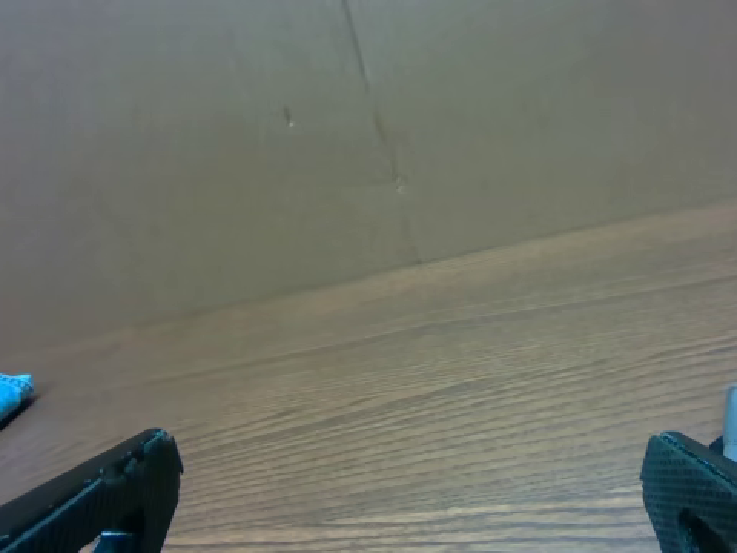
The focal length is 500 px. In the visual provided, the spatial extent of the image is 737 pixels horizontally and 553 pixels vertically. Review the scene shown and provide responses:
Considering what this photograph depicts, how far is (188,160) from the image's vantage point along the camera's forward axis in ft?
2.057

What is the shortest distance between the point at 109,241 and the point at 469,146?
0.494 m

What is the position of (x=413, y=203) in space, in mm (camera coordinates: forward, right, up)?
(609, 57, 89)

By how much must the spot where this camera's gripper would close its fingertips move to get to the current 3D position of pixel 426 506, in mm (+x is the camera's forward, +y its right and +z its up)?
(215, 29, -110)

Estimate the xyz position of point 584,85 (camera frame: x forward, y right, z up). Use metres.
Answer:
(0.516, 0.233, 0.206)

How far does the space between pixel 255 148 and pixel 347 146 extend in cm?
11.2

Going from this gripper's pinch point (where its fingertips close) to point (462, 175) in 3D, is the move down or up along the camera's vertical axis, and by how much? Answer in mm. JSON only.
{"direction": "up", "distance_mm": 153}

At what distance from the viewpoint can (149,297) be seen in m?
0.734

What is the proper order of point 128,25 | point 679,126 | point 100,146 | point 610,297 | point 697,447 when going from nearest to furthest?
point 697,447 → point 610,297 → point 679,126 → point 128,25 → point 100,146

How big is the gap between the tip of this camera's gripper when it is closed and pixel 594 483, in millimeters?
242

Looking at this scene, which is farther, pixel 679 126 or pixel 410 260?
pixel 410 260

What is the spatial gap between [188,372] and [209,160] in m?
0.253

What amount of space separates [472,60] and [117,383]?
55.0cm

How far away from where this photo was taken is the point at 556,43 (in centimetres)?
50.4

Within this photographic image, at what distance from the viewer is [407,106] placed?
0.559 meters

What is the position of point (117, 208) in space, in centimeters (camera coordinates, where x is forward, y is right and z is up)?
(67.4, -32.4, 8.9)

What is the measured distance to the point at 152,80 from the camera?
58.9cm

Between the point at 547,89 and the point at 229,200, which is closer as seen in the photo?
the point at 547,89

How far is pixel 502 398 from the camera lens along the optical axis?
1.221 feet

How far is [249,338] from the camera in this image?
1.992 ft

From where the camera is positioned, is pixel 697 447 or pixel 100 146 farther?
pixel 100 146

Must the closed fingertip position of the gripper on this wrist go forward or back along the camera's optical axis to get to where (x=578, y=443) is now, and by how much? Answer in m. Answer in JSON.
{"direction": "forward", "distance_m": 0.217}

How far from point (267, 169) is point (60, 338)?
45.3 cm

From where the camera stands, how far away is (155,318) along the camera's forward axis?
75.1cm

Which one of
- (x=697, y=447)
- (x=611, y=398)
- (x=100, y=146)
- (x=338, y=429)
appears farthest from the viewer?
(x=100, y=146)

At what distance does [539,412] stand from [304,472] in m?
0.178

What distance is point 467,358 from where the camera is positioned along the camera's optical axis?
0.431 metres
